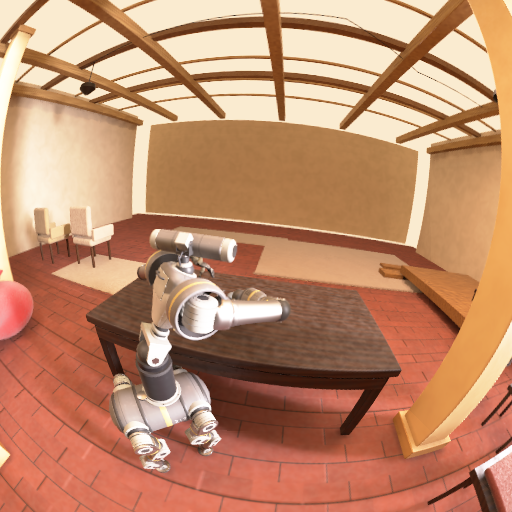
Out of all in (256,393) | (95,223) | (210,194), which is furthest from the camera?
(210,194)

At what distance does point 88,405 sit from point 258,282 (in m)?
1.75

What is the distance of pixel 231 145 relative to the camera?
8.64 meters

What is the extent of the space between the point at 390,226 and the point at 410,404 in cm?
911.0

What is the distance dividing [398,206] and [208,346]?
33.483 ft

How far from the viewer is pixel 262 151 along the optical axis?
28.097 feet

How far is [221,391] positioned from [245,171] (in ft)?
28.55

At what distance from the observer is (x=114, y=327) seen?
1.04 m

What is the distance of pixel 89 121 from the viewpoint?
481.2cm

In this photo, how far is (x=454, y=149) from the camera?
4.57 metres

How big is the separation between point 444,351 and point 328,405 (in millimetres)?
1866

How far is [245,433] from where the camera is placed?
118.3 cm

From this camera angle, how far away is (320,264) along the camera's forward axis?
474.2 centimetres

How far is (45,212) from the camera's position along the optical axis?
285.2cm

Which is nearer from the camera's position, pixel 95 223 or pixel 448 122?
pixel 448 122

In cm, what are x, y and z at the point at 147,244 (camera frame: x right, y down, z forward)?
(-266.4, -28.2, 504.0)

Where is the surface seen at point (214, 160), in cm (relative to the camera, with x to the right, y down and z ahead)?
(-178.9, -411.6, 891.7)

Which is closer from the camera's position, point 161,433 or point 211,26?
point 161,433

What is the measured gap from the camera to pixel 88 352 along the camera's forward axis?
158.5cm

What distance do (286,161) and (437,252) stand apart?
6773mm

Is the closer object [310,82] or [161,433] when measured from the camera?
[161,433]

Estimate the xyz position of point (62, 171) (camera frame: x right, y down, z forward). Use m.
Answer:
(-5.607, -2.449, 4.416)

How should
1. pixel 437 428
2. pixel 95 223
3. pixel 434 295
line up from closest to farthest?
pixel 437 428
pixel 434 295
pixel 95 223
